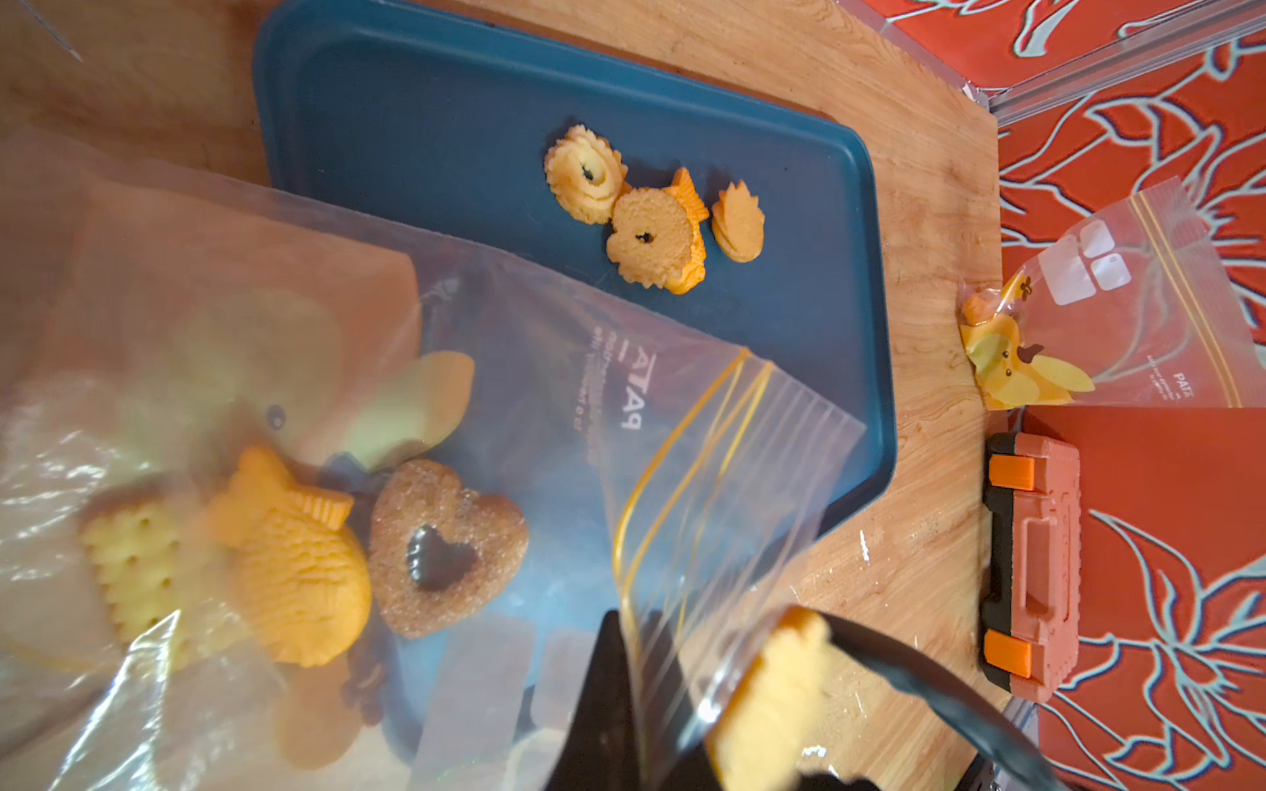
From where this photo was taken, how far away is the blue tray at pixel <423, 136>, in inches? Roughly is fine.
roughly 7 in
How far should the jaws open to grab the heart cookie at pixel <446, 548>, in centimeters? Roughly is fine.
roughly 5 cm
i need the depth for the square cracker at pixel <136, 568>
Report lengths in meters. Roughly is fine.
roughly 0.12 m
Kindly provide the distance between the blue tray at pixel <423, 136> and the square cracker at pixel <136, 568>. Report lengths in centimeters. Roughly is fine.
roughly 15 cm
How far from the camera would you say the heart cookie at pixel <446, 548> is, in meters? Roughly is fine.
roughly 0.15 m
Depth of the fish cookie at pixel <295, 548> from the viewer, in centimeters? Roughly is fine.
roughly 13 cm
